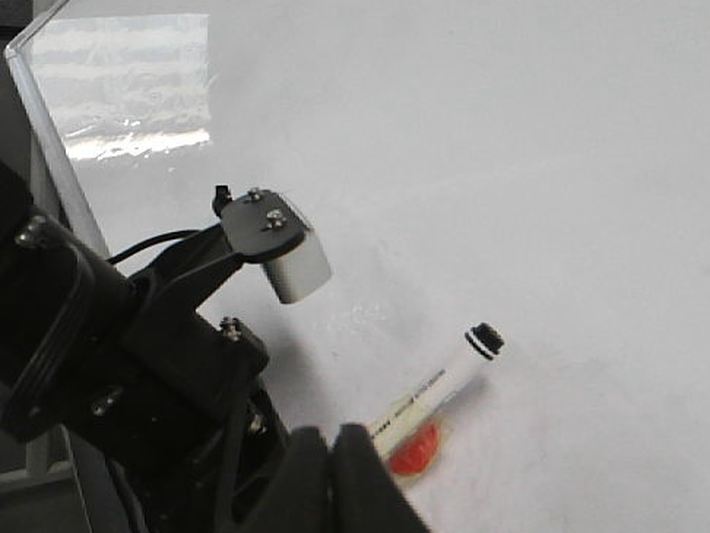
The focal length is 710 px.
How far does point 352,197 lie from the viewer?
42.1 cm

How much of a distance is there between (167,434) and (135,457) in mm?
15

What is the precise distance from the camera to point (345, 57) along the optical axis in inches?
19.19

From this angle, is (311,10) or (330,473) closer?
(330,473)

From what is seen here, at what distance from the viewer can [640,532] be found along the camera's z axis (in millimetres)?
269

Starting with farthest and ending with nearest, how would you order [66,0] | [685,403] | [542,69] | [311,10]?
[66,0] → [311,10] → [542,69] → [685,403]

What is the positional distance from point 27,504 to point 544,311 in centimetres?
119.7

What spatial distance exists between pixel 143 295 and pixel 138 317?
0.044 feet

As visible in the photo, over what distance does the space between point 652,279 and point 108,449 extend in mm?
232

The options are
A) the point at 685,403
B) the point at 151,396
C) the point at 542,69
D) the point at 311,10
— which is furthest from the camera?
the point at 311,10

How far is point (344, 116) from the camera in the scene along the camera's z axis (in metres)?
0.46

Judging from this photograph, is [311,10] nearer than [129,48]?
Yes

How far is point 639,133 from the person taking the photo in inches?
13.79

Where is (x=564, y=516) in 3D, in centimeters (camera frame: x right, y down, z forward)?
(8.2, 9.8, 28.4)

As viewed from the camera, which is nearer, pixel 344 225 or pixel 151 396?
pixel 151 396

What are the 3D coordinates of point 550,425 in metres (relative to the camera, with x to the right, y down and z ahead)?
(0.082, 0.067, 0.303)

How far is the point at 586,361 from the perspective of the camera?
1.014 feet

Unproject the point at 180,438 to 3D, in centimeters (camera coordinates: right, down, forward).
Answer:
(-6.3, 6.2, 25.5)

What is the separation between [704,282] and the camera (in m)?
0.30

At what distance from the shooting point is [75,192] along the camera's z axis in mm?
573

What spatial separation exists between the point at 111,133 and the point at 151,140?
55mm

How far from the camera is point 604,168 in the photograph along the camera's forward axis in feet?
1.15

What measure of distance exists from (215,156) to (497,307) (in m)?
0.25
